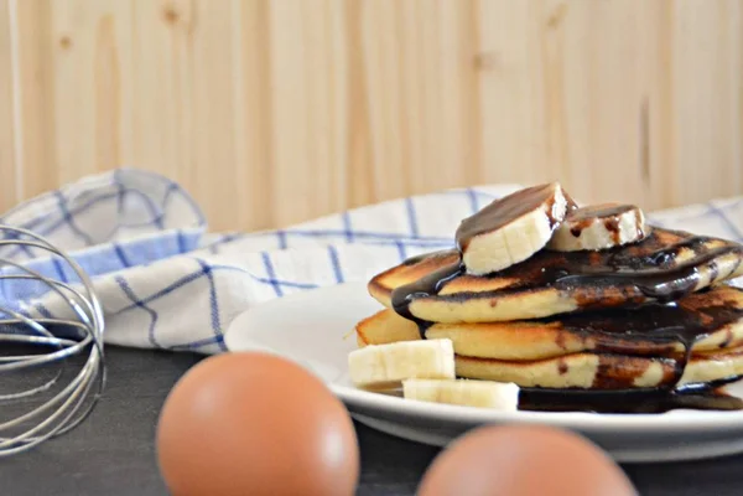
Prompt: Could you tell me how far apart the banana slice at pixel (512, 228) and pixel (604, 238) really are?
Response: That's roughly 2.6 cm.

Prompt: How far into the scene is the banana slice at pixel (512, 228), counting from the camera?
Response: About 36.4 cm.

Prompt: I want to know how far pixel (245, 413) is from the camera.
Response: Looks like 27.9 cm.

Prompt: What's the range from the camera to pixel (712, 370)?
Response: 35.8 cm.

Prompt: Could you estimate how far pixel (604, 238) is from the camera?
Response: Around 36.9 cm.

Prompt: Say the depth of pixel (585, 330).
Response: I'd say 35.1 cm.

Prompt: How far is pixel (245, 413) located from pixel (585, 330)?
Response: Roughly 10.7 cm.

